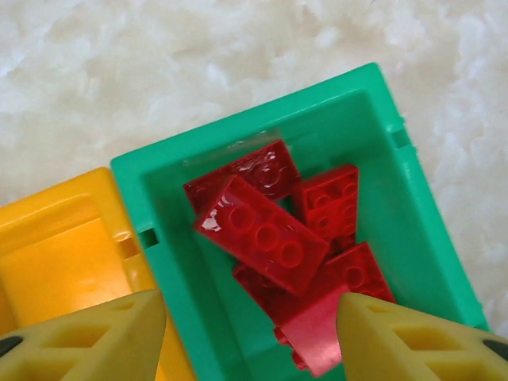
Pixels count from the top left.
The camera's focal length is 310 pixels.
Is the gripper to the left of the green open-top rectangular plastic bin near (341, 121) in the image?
yes
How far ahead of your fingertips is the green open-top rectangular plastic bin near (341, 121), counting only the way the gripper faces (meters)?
0.093 metres
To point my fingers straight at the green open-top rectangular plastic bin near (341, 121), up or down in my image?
up
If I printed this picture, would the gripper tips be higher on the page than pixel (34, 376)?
yes
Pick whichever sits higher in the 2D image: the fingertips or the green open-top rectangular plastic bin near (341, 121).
the green open-top rectangular plastic bin near (341, 121)
